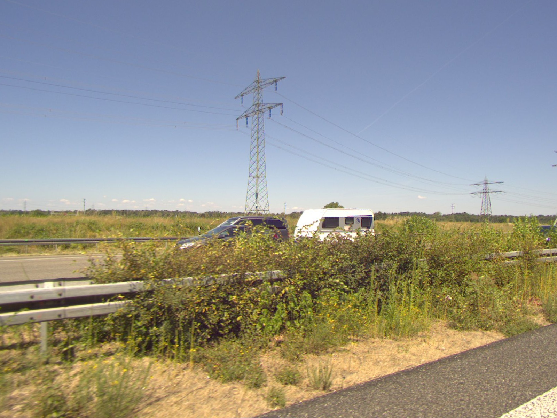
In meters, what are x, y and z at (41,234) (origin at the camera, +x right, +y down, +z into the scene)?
(-14.30, 1.51, 20.32)

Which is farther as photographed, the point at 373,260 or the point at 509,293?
the point at 509,293

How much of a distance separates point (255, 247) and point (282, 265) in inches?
16.8

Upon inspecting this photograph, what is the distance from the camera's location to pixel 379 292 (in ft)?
17.2

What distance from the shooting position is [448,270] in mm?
6376

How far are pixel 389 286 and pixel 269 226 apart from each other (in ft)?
7.32

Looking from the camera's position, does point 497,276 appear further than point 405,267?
Yes

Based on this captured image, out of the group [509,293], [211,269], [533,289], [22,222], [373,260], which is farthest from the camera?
[22,222]

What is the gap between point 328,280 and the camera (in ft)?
14.3

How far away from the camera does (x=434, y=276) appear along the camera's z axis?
237 inches

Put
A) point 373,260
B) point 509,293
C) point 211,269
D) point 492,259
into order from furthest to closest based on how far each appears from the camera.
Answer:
point 492,259
point 509,293
point 373,260
point 211,269

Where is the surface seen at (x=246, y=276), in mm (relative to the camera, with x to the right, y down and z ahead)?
(-395, 800, 4249)

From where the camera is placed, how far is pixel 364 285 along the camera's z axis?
523 cm

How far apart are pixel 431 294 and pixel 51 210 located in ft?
85.6

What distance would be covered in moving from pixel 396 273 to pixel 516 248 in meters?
3.76

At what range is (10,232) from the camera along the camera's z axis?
1987cm

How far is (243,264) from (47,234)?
2081 centimetres

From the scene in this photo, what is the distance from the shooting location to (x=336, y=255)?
4826 millimetres

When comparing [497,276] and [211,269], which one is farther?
[497,276]

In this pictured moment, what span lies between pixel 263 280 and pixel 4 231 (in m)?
22.6

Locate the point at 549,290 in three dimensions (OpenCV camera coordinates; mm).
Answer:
(4187, 1208, 5410)

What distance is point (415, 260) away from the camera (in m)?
4.91

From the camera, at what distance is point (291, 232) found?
5.18 m
